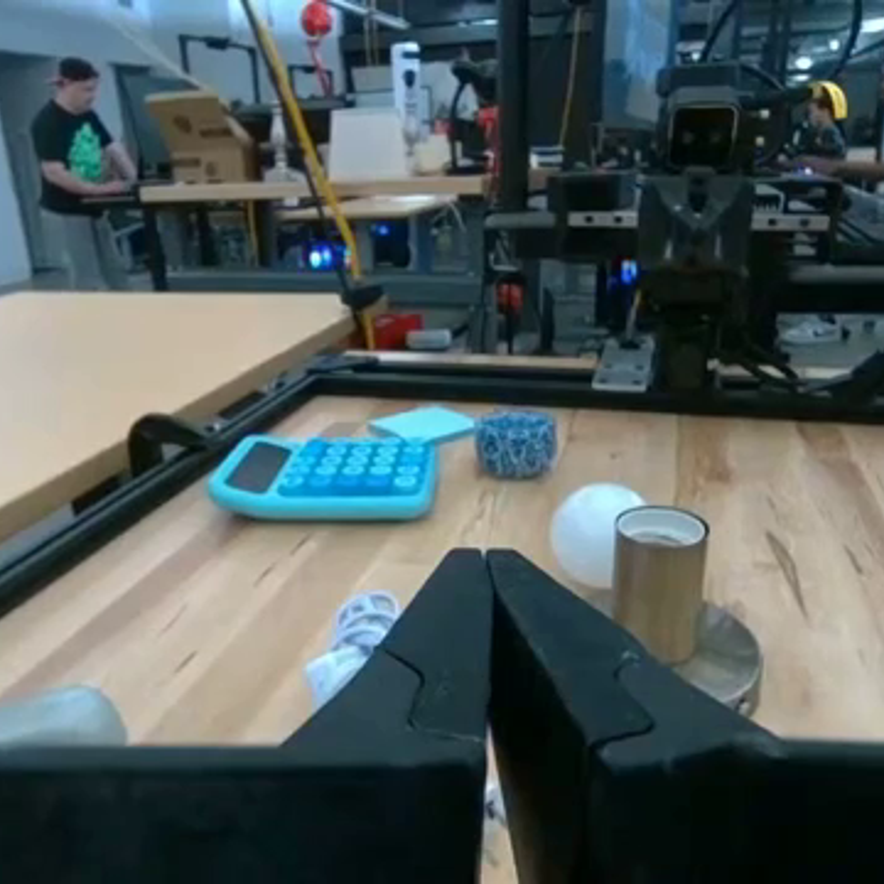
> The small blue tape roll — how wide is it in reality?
2.2 inches
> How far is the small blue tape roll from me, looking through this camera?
22.7 inches
